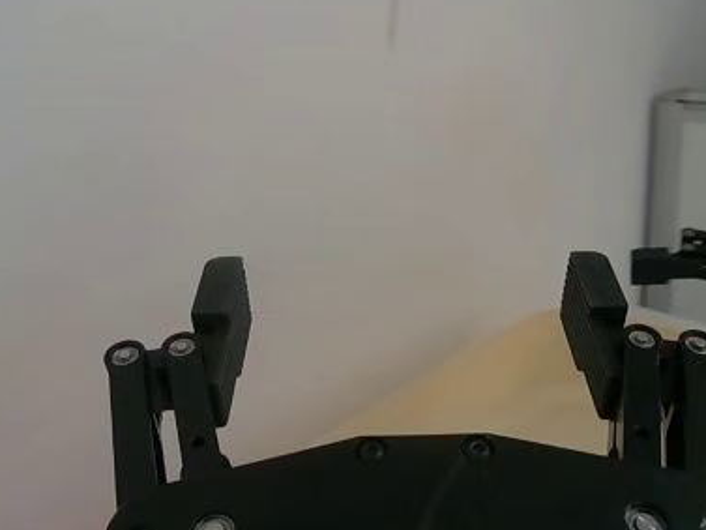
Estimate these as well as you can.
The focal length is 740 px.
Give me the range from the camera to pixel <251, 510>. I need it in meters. 0.112 meters
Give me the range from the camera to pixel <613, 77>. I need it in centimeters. 70.0 centimeters
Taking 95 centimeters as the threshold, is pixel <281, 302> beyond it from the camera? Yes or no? No
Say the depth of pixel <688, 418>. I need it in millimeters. 139 millimeters
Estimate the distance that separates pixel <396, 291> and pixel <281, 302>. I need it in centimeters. 11.5 centimeters
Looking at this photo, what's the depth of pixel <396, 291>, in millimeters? 575 millimeters
